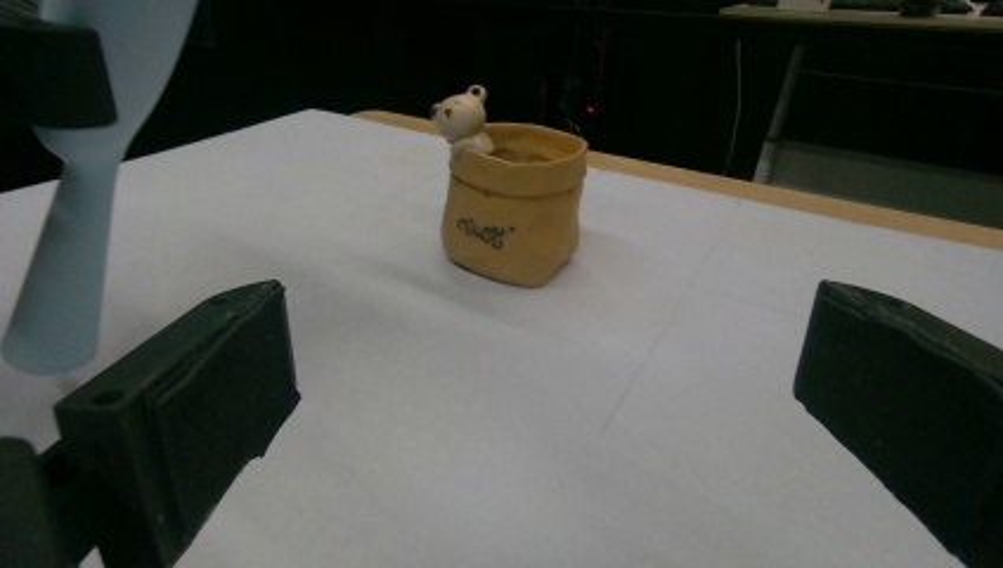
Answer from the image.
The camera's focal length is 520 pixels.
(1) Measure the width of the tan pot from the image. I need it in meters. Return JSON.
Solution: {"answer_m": 0.074}
